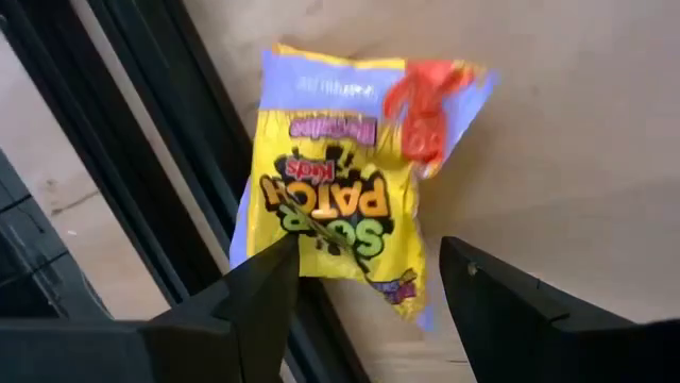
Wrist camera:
Q1. What planar move lines the claw up with the yellow candy bag at (431, 96), no forward motion? Roughly is fine.
A1. right: 1 cm, up: 5 cm

Q2. my fingertips and the yellow candy packet at (351, 192), less than 7 cm apart?
A2. yes

